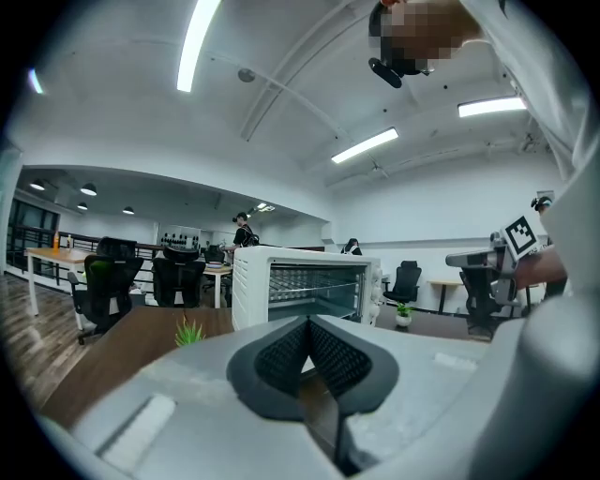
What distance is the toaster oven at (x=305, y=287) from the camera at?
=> Approximately 0.571m.
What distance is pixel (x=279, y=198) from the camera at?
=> Approximately 2.871m.
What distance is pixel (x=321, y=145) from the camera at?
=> Approximately 2.576m.
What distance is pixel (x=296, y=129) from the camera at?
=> Approximately 2.233m.
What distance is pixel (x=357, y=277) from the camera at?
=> Approximately 0.432m.
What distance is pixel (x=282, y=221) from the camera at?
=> Approximately 5.112m.
